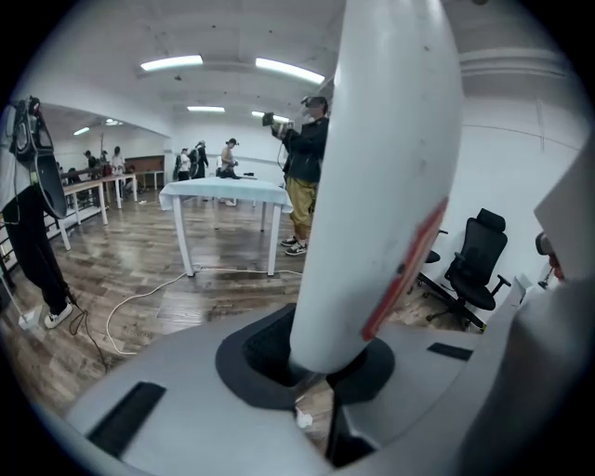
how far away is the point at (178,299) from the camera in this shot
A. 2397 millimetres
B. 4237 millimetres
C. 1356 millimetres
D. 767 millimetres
D
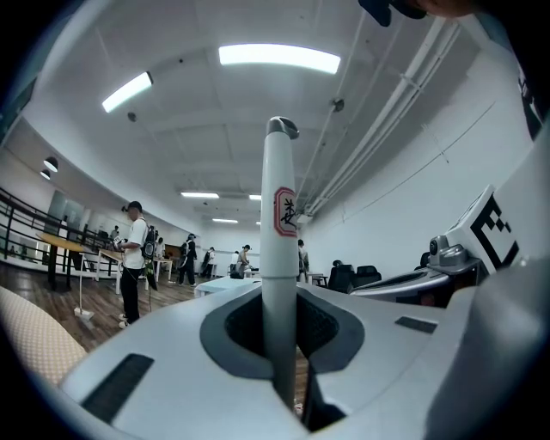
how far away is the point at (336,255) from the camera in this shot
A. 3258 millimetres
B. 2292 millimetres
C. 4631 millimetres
A
